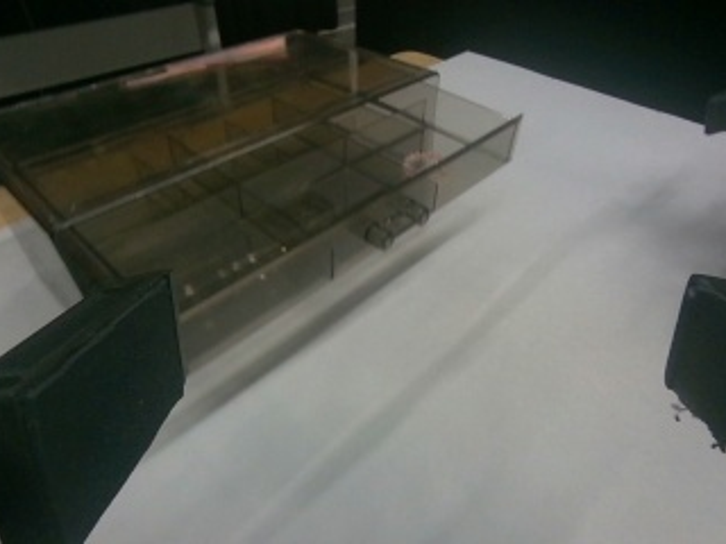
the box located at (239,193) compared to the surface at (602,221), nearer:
box located at (239,193)
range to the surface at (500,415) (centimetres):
24.7
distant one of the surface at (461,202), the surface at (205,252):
surface at (461,202)
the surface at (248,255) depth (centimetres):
26.5
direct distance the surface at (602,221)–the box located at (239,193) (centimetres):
27.6
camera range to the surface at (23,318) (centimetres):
29.3
